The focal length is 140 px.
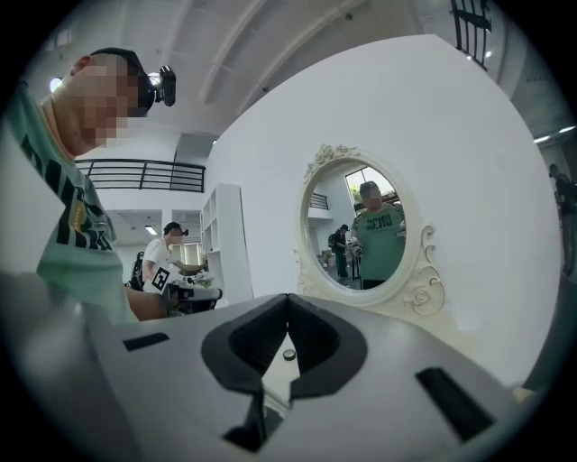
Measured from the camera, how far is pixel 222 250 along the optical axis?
1.102 m

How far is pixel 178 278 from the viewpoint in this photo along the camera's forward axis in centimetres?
29.0

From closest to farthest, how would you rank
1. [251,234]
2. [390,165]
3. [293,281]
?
[390,165]
[293,281]
[251,234]

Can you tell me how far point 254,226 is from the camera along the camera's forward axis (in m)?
1.111

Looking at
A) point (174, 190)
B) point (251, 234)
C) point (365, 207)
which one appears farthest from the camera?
point (174, 190)

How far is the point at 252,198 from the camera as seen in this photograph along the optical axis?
44.38 inches

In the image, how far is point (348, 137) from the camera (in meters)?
0.504

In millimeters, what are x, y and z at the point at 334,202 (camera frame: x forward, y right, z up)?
(612, 209, 128)

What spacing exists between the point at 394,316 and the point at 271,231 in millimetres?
811

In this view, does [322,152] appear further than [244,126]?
No

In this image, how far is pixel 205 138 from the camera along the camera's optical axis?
3.507m

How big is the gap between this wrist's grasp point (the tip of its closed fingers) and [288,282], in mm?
751

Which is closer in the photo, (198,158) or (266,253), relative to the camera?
(266,253)

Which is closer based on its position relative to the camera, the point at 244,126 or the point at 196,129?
the point at 244,126

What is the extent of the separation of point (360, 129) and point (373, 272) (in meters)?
0.597

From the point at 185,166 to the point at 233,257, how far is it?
366.4 cm

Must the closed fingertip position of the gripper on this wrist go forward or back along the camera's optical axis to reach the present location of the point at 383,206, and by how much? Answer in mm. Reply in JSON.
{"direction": "forward", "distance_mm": 337}

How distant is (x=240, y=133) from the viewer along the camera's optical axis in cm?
140.6

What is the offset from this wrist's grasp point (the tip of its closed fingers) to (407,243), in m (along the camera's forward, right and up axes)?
(0.251, 0.386, 0.011)

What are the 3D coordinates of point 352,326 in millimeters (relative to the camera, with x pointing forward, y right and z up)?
(64, 36, -54)

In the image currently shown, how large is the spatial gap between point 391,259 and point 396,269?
39mm

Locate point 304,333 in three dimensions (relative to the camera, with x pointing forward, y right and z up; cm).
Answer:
(8.5, 1.1, -7.5)

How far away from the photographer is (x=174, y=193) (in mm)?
2547

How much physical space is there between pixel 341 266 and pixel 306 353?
0.561m

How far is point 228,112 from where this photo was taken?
3.353 m

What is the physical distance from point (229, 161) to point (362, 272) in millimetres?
1917

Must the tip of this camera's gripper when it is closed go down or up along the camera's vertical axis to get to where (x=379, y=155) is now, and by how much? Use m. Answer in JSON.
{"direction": "up", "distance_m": 0.333}
